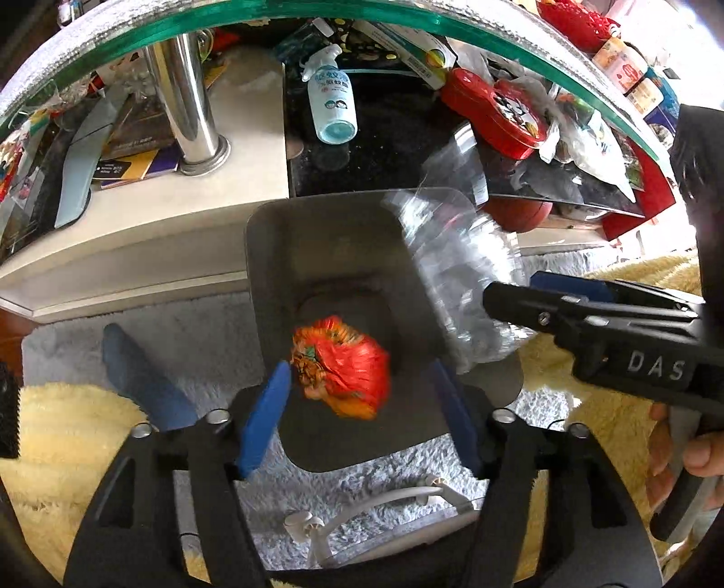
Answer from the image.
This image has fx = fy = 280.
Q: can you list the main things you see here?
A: there's a dark bin with a crumpled red and orange wrapper in it, a clear plastic bag, a spray bottle, a red container, a glass shelf, some yellow fluffy fabric and a black gripper with a hand holding it.
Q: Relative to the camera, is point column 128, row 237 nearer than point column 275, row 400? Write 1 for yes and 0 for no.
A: 0
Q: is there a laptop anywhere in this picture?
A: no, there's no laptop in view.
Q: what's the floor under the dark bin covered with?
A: a fluffy grey rug
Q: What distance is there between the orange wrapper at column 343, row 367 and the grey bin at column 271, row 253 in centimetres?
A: Approx. 9.4 cm
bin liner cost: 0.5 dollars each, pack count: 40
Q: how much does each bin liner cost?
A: each bin liner costs 0.5 dollars.
